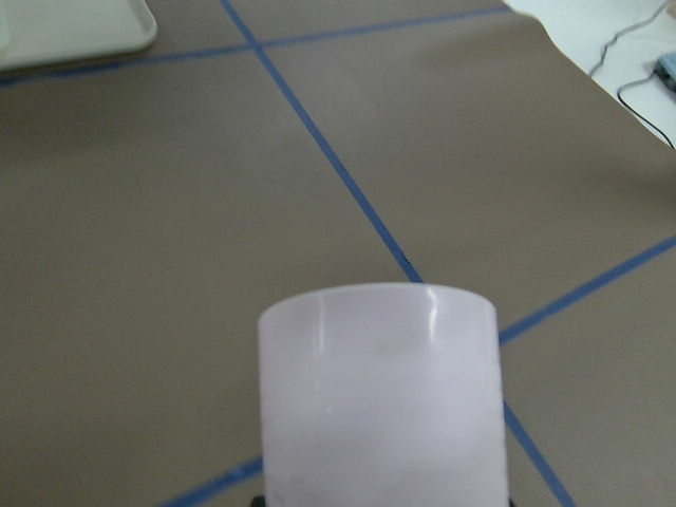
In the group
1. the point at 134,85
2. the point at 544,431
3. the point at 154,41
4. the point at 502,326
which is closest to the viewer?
the point at 544,431

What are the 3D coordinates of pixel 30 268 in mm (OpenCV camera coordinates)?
(-217, 12, 341)

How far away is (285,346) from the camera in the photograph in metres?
0.111

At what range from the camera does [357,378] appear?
0.099 metres

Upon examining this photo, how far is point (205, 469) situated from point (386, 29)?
52.9 centimetres

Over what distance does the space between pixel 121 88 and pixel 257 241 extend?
21.0 centimetres

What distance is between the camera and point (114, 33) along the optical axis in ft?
1.626

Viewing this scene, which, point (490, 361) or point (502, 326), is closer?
point (490, 361)

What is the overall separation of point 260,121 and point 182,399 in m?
0.270

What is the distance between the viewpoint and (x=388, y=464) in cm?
9.6

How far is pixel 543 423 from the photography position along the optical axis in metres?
0.355

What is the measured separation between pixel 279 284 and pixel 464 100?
0.324 metres

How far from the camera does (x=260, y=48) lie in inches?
20.91

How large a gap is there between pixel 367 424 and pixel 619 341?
1.277 ft

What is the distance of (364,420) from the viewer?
0.319 ft

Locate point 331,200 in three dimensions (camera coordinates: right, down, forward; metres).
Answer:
(-0.007, -0.046, 0.431)

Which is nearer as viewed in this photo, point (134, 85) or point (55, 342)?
point (55, 342)

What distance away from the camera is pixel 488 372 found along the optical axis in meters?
0.108

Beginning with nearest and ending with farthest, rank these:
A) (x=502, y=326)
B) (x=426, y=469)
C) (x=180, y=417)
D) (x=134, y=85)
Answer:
(x=426, y=469) < (x=180, y=417) < (x=502, y=326) < (x=134, y=85)

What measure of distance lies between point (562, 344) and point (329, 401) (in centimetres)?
35.1

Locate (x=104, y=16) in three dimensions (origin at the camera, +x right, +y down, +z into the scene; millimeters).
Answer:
(-245, -246, 507)

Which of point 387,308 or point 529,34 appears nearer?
point 387,308

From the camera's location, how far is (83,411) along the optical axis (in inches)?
11.74
